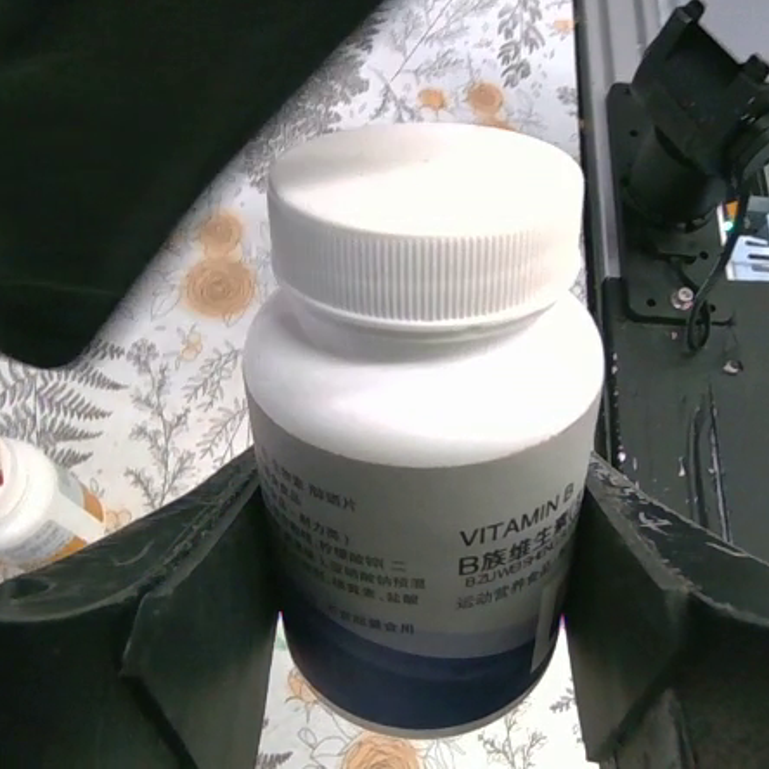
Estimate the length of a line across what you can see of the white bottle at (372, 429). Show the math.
Actual size ~ 4.3 cm
Opposite edges: (253, 429), (593, 429)
Size in the image = 593 - 253 = 340 px
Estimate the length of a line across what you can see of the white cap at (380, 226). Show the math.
Actual size ~ 3.5 cm
Opposite edges: (271, 226), (579, 226)
Size in the image = 579 - 271 = 308 px
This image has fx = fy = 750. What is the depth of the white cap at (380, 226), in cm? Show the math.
Distance = focal length * actual size / size in the image = 750 * 3.5 / 308 = 8.5 cm
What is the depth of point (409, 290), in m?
0.079
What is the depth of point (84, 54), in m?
0.067
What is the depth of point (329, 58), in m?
0.076
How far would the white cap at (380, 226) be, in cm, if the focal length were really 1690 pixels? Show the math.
Distance = focal length * actual size / size in the image = 1690 * 3.5 / 308 = 19.2 cm
